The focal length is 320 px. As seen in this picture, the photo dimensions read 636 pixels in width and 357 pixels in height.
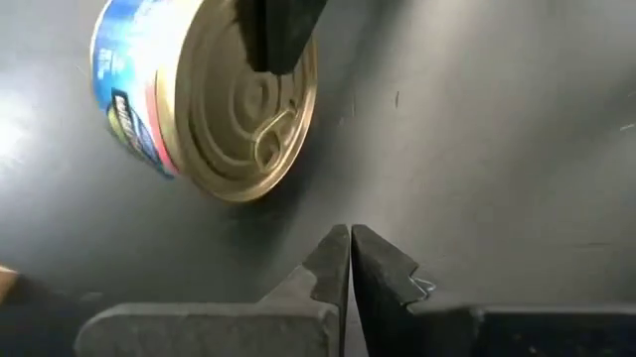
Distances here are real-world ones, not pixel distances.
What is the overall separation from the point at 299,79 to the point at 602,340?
0.14 m

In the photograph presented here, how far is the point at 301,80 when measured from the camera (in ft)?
0.52

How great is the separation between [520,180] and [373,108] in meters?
0.11

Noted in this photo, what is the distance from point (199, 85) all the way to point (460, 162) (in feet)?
0.56

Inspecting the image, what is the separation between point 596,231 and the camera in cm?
19.7

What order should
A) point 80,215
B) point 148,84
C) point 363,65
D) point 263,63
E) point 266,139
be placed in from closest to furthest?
point 148,84 → point 263,63 → point 266,139 → point 80,215 → point 363,65

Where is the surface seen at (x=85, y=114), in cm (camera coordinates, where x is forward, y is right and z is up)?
(21.0, -15.5, 4.4)

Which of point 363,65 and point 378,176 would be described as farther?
point 363,65

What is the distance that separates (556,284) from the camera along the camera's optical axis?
18.5 centimetres

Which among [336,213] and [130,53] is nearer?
[130,53]

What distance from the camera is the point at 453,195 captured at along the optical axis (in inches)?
7.90

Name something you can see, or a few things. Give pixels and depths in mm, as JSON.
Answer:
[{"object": "gold lid", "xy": [248, 109], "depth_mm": 130}]

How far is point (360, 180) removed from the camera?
0.20 meters

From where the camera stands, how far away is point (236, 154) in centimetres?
13.5

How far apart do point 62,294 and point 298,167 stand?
0.15 meters

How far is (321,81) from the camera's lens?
22.5cm

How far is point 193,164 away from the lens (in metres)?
0.11

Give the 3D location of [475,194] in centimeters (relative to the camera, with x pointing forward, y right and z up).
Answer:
(20.1, 9.7, -0.8)
